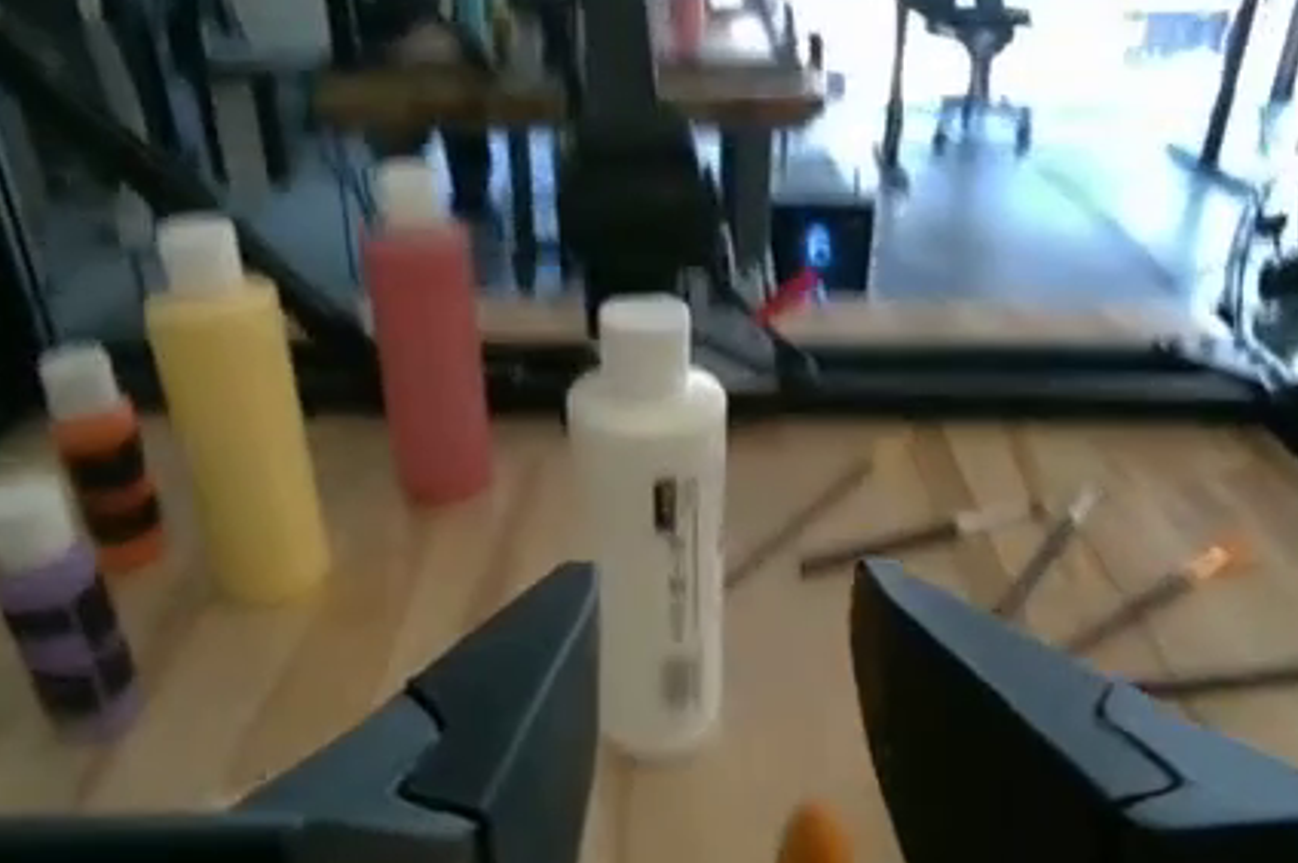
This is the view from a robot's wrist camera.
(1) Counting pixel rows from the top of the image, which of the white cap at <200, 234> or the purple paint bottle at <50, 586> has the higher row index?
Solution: The purple paint bottle
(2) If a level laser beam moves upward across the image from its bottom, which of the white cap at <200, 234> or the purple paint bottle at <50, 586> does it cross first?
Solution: The purple paint bottle
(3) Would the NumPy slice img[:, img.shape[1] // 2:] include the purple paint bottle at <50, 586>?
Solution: No
